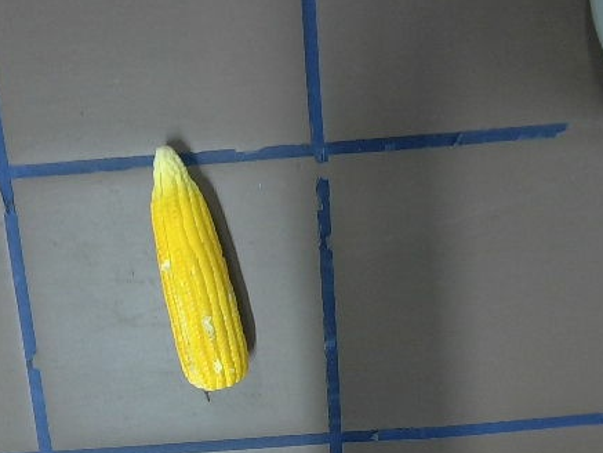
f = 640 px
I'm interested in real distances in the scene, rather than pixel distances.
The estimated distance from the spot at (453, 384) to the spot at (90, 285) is 30 centimetres.
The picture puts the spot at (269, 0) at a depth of 46 centimetres.
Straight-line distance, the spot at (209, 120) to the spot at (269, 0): 10 centimetres.
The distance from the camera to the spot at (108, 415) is 51 centimetres.
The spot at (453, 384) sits 52 centimetres from the camera.
